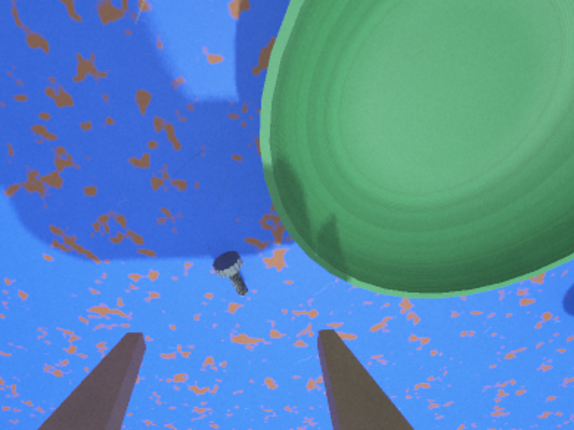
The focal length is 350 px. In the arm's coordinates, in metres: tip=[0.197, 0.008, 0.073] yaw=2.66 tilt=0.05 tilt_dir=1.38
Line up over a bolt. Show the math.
Bolt: at (229, 269)
Where the gripper would land: (233, 269)
Offset right in the image ≈ -0.001 m
Offset up in the image ≈ 0.005 m
Image right, in the arm's axes = (cos(yaw), sin(yaw)) = (cos(2.66), sin(2.66)) = (-0.886, 0.463)
Image up, in the arm's axes = (-sin(yaw), cos(yaw)) = (-0.463, -0.886)
Move = offset right · image right + offset up · image up = -0.001 · (-0.886, 0.463) + 0.005 · (-0.463, -0.886) = (-0.001, -0.005) m
Target = tip + move = (0.197, 0.008) + (-0.001, -0.005) = (0.196, 0.003) m
Length of the move = √((-0.001)² + (-0.005)²) = 0.005 m
Already lined up (within 0.02 m)? 0.005 < 0.02, so yes
